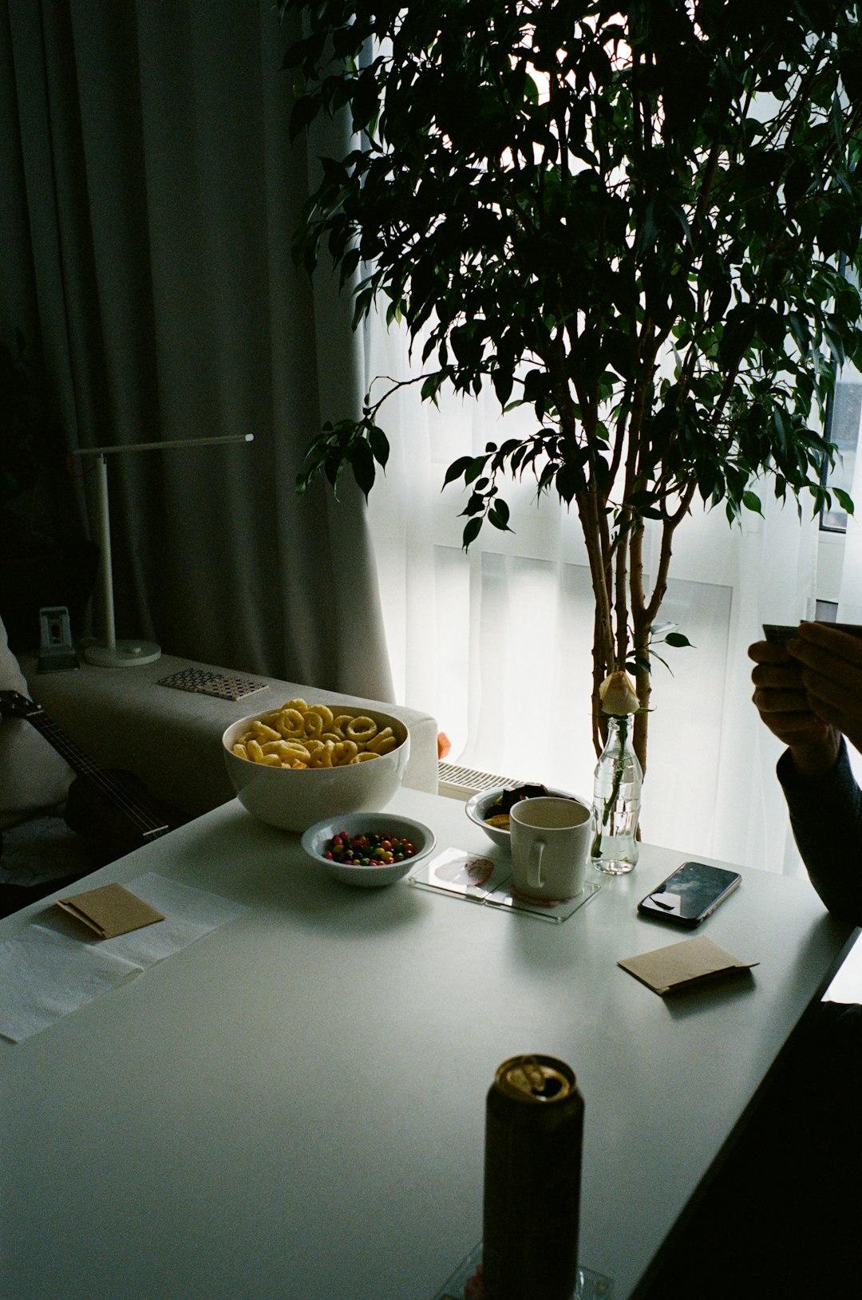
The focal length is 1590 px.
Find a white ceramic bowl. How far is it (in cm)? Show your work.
Location: (316, 783)
Edge pixels: (235, 788), (406, 766)
Span in pixels = sqrt((406 - 235)^2 + (788 - 766)^2) = 172 px
Physical span: about 21.4 cm
Distance = focal length * physical span / span in pixels = 1590 * 21.4 / 172 = 197.8 cm
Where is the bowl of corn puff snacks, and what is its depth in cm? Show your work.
Location: (315, 762)
Edge pixels: (227, 768), (409, 754)
Span in pixels = sqrt((409 - 227)^2 + (768 - 754)^2) = 183 px
Physical span: about 22.8 cm
Distance = focal length * physical span / span in pixels = 1590 * 22.8 / 183 = 198.1 cm
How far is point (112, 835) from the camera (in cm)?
231.2
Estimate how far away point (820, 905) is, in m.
1.864
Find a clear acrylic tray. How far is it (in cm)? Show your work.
Location: (489, 884)
Edge pixels: (413, 867), (581, 906)
Span in pixels = sqrt((581 - 413)^2 + (906 - 867)^2) = 172 px
Physical span: about 20.6 cm
Distance = focal length * physical span / span in pixels = 1590 * 20.6 / 172 = 190.4 cm
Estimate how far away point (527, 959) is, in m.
1.748
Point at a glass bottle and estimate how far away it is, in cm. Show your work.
Location: (616, 800)
Edge pixels: (613, 875), (620, 717)
Span in pixels = sqrt((620 - 613)^2 + (875 - 717)^2) = 158 px
Physical span: about 19.2 cm
Distance = focal length * physical span / span in pixels = 1590 * 19.2 / 158 = 193.2 cm
